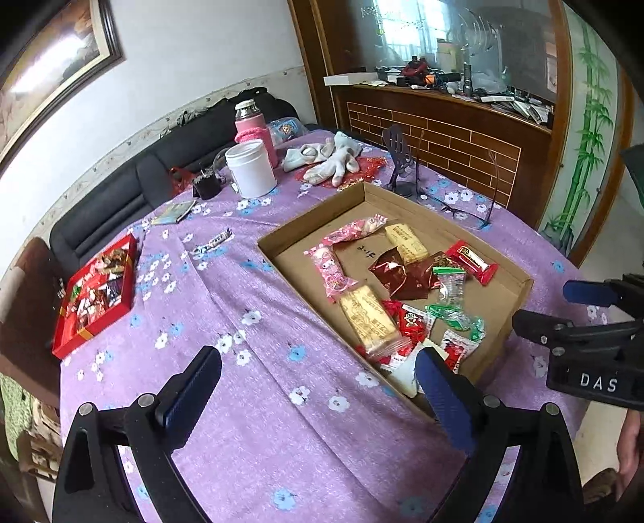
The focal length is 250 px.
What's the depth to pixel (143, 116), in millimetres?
1023
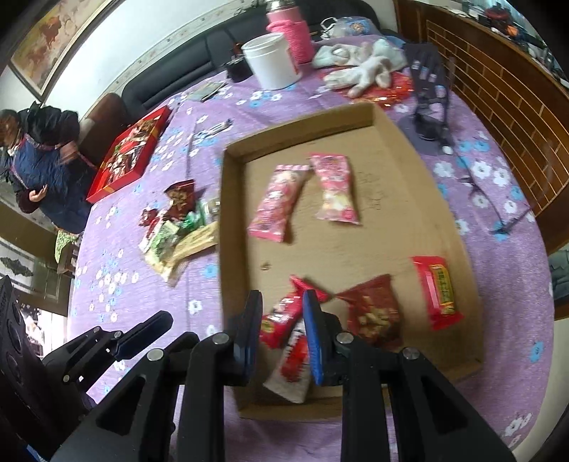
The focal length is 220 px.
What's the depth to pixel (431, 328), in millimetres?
146
